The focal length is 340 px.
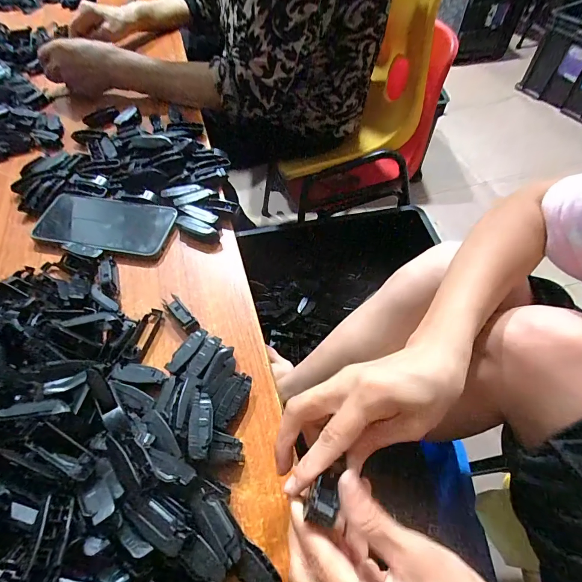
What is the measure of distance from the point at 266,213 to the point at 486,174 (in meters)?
1.13

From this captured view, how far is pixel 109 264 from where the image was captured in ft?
1.25

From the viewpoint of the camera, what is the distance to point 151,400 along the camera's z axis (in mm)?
287

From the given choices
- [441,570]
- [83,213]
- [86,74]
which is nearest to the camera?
[441,570]

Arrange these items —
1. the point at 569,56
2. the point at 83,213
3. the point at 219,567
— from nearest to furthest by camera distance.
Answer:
the point at 219,567 → the point at 83,213 → the point at 569,56

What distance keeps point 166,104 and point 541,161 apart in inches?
68.95

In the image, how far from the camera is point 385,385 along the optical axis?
0.21 metres

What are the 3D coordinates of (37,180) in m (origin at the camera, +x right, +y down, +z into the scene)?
(-0.340, -0.148, 0.461)

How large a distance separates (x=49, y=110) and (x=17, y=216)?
244mm

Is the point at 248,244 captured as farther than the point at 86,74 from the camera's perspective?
Yes

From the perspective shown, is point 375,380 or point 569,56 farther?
point 569,56

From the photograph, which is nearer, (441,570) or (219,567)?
(441,570)

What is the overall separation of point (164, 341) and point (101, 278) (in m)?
0.10

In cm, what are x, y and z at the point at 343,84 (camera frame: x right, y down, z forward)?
(10.1, -39.5, 65.8)

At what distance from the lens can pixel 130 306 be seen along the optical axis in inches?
14.33

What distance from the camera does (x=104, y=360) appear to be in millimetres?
312

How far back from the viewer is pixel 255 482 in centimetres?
26.9

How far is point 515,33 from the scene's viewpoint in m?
1.95

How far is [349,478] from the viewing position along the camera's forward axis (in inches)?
7.85

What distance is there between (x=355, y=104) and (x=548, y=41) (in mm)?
1522

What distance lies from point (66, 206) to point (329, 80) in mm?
503

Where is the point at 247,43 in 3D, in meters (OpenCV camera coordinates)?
(-0.066, -0.374, 0.519)

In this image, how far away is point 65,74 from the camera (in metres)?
0.56
